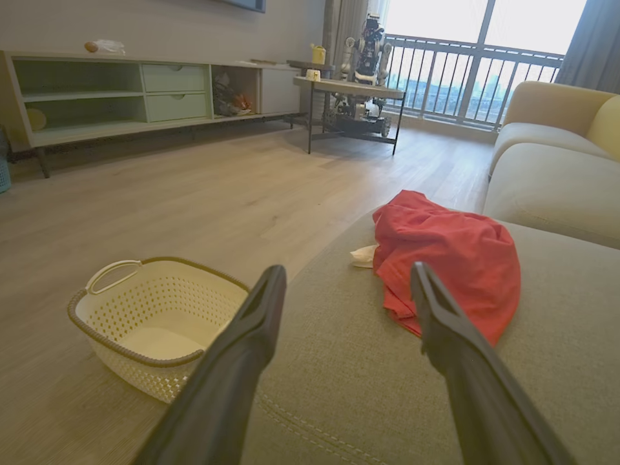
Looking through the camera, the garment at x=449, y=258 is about 0.28 m away.
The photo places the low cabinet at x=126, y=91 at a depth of 1.74 m.
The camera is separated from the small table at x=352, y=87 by 2.05 m.
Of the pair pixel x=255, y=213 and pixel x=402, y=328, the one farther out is pixel x=255, y=213.
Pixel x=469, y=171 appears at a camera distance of 2.24 m.
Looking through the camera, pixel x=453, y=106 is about 3.68 m away.
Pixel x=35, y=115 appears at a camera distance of 1.49 m.
